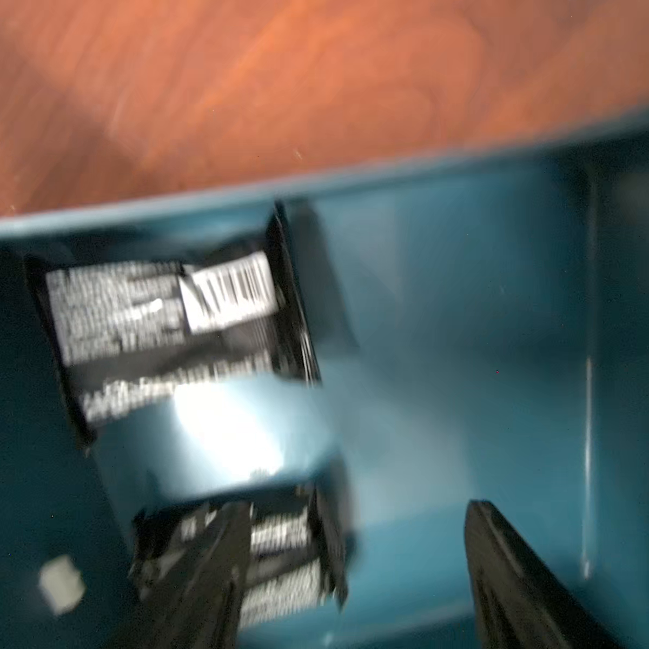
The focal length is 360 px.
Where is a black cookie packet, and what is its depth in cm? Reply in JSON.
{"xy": [148, 328], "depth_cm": 10.1}
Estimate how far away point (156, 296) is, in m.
0.10
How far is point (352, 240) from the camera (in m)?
0.13
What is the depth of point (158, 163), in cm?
11.5
